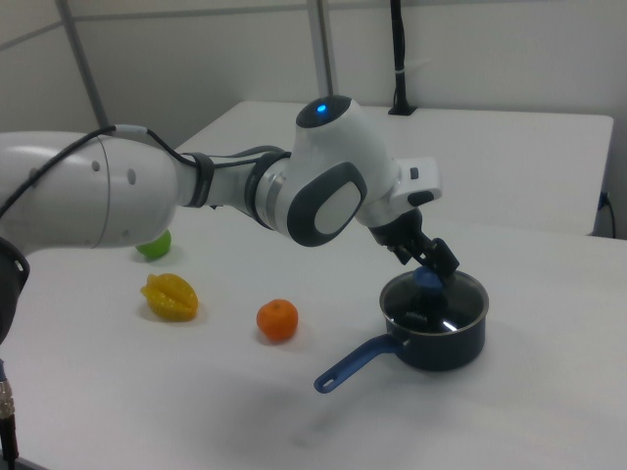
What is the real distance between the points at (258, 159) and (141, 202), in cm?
23.6
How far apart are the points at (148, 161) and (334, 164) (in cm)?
22.3
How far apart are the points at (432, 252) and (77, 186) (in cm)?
47.4
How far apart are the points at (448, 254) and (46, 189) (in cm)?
52.5
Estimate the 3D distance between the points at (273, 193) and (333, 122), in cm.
10.9
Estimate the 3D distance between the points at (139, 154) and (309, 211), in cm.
20.5
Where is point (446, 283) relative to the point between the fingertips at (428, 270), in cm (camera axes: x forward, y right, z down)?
-4.5, 1.7, 1.6
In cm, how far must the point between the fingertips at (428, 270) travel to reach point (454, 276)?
5.8
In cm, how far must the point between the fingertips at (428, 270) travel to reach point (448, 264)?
8.3
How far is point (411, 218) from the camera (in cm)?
80.6
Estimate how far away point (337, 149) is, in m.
0.689
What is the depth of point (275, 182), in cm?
70.9
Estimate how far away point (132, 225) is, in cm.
55.3
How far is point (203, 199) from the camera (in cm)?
72.8
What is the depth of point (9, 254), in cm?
48.5
